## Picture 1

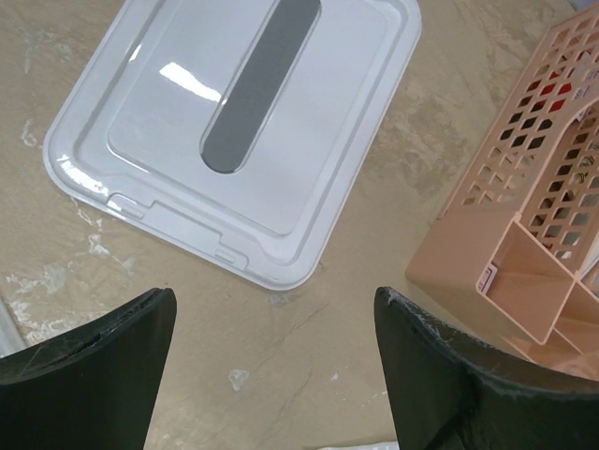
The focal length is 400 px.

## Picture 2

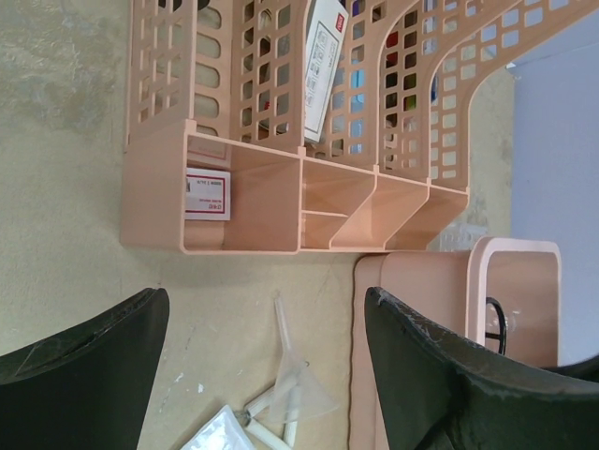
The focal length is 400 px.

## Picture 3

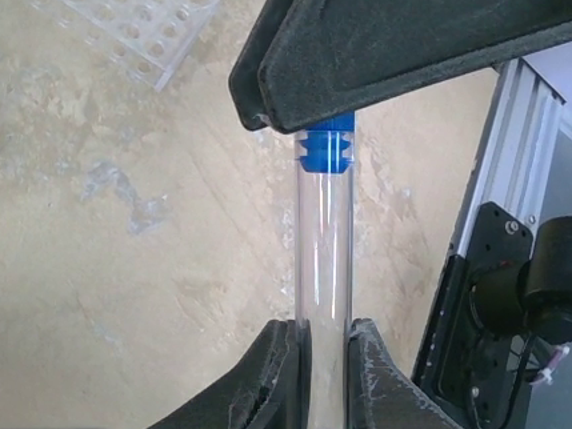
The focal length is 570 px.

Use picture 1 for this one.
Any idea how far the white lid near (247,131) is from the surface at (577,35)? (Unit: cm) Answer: Around 32.7 cm.
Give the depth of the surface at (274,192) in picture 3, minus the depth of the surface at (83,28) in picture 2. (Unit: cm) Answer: 19.9 cm.
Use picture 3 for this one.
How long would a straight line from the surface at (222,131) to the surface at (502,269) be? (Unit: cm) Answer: Around 25.8 cm.
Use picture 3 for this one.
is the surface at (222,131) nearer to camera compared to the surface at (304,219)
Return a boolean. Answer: False
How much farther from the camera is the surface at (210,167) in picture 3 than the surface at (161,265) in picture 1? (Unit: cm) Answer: 13.3 cm.
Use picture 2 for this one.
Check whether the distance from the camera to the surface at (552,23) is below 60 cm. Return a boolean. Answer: True
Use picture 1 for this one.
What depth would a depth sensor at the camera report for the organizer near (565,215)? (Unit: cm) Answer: Around 38.1 cm.
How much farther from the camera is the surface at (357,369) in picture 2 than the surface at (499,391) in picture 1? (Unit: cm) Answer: 35.6 cm.
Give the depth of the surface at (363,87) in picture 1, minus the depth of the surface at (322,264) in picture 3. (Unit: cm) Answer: 22.4 cm.
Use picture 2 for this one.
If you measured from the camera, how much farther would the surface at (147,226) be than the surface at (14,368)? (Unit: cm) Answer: Around 15.8 cm.
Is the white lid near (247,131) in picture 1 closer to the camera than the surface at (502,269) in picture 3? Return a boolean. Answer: True
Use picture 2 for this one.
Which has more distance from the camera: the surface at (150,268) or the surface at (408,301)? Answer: The surface at (408,301).
